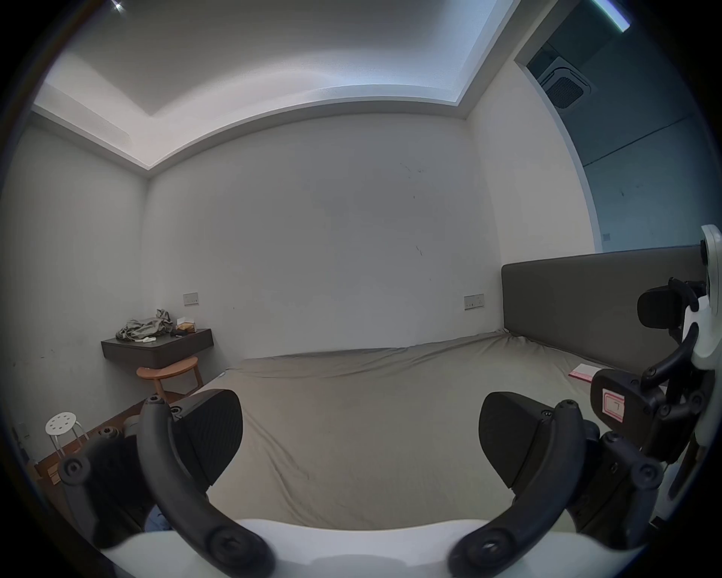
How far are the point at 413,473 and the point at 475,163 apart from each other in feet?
6.467

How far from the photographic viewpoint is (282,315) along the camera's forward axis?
1.404 metres

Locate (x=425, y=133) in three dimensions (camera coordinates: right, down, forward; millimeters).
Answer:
(516, -1264, 1377)

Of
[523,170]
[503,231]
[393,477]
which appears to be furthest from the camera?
[503,231]

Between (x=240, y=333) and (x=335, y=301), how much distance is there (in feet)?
2.514

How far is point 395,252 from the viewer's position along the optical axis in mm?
1405

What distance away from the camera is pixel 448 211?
1401 millimetres

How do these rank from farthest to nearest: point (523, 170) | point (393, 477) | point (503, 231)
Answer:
point (503, 231) > point (523, 170) > point (393, 477)

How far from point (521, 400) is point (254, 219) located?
166.4 cm

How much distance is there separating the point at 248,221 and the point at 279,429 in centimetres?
136.8

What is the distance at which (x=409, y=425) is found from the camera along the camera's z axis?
592 mm

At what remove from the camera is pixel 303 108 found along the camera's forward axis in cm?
120.6

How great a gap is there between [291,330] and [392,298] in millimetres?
722

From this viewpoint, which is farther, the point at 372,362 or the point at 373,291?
the point at 373,291

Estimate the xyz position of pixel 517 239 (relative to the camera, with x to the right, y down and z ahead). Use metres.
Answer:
(1.081, -0.353, 1.200)

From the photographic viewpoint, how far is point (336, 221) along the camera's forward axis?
4.573 ft

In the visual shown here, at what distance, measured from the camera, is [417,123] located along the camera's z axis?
1372 mm

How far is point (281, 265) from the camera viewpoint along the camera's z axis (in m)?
1.395

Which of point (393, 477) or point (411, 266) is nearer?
point (393, 477)

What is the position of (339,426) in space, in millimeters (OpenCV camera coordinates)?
(-76, 461, 628)

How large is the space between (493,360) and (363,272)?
3.130ft

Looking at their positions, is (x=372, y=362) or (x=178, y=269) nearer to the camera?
(x=372, y=362)

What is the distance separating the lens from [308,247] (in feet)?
4.578
